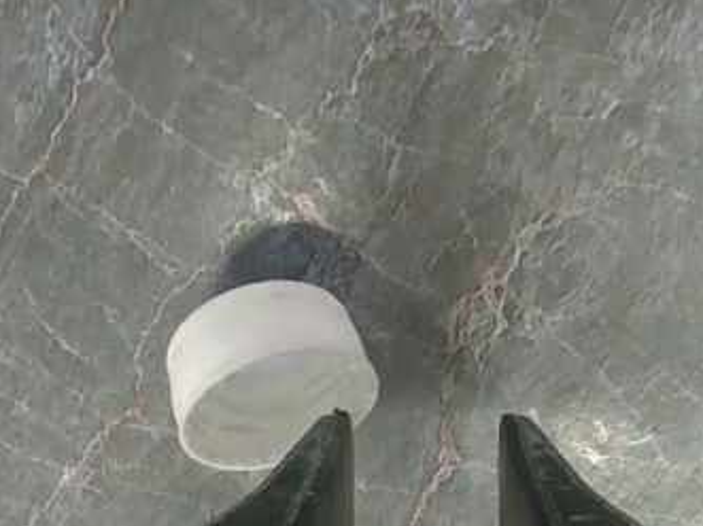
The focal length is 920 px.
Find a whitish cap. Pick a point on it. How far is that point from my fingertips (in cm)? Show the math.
Where the fingertips would meet: pixel (425, 440), depth ≈ 14.9 cm
Whitish cap: pixel (266, 367), depth ≈ 13.8 cm
Forward = object depth − fingertip depth = 13.8 − 14.9 = -1.1 cm
Right of the fingertips ≈ -2.4 cm
Down from the fingertips ≈ -1.2 cm
Total distance = √(forward² + right² + down²) = √((-1.1)² + (-2.4)² + (-1.2)²) = 2.9 cm
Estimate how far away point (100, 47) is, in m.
0.139
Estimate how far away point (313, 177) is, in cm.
14.5
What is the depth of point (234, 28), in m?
0.136
